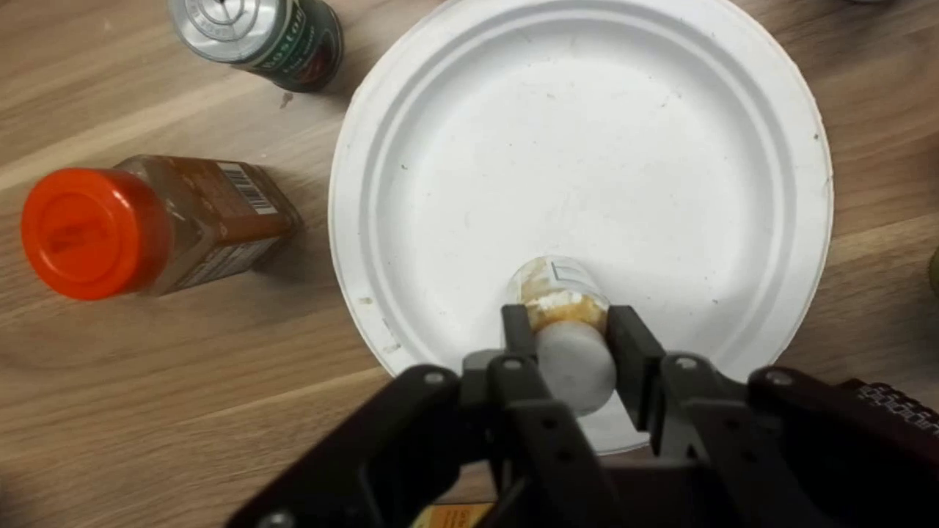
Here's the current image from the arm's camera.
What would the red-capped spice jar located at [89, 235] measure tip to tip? 11.0 centimetres
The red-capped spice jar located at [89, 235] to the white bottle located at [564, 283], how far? 15.5 centimetres
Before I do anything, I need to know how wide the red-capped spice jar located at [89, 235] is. 5.1 centimetres
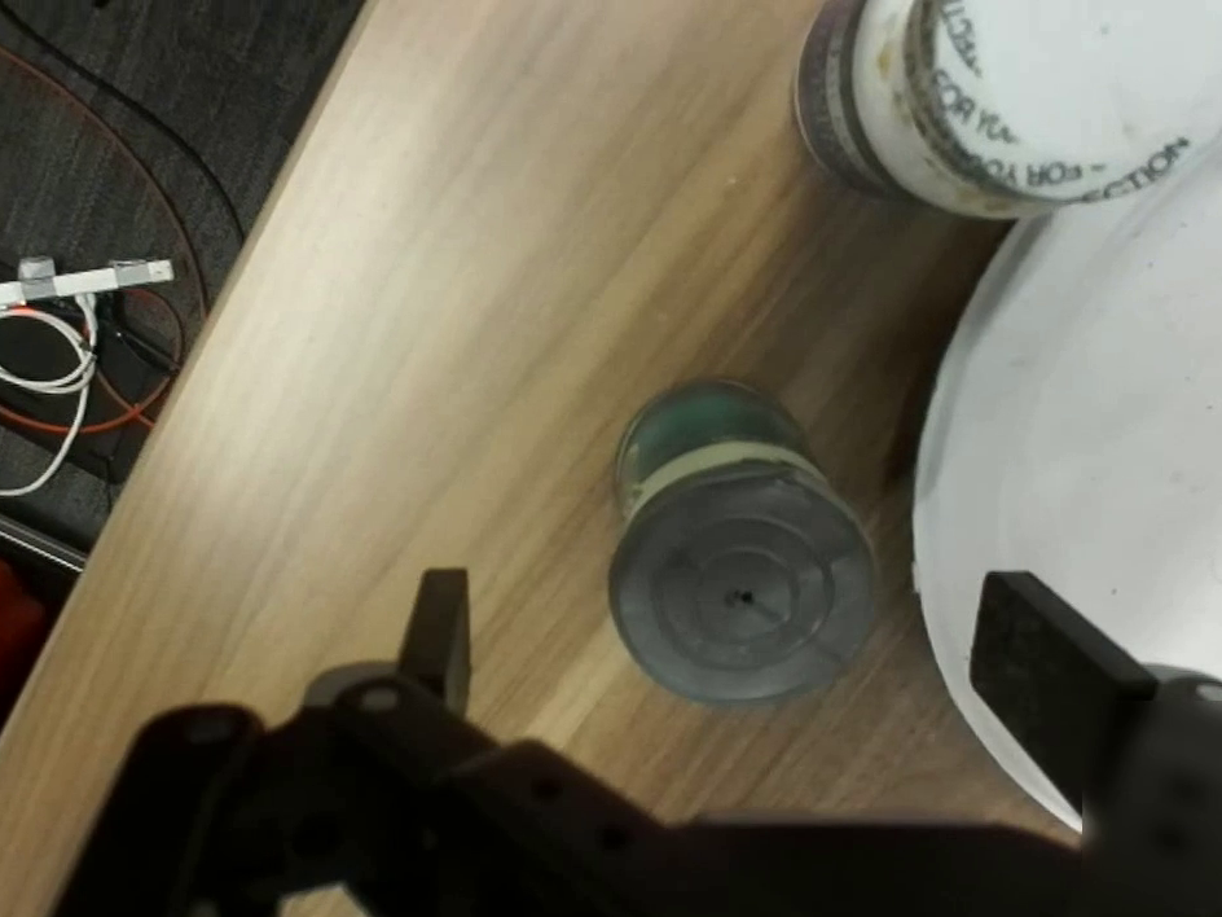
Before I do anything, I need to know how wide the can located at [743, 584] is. 4.1 centimetres
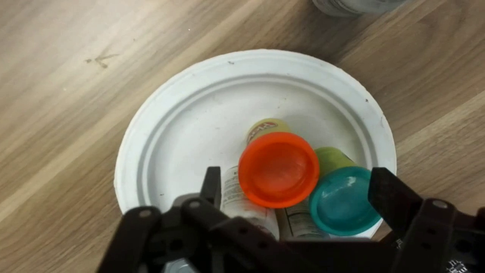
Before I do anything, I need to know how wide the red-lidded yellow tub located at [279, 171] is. 5.0 centimetres
